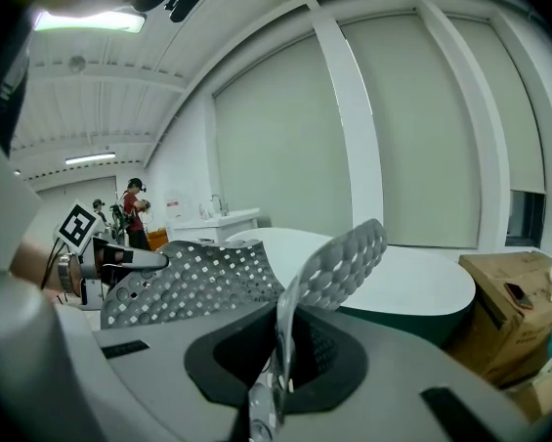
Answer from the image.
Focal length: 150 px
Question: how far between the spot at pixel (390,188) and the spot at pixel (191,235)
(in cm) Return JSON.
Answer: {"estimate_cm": 171.3}

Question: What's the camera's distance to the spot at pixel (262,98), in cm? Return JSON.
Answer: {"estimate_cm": 132.3}

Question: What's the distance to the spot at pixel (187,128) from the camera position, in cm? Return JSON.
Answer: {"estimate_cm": 198.2}

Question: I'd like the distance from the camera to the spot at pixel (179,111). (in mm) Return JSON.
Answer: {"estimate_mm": 2116}

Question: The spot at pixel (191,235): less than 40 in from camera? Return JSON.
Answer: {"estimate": false}

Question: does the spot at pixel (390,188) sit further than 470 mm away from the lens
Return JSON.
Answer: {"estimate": true}

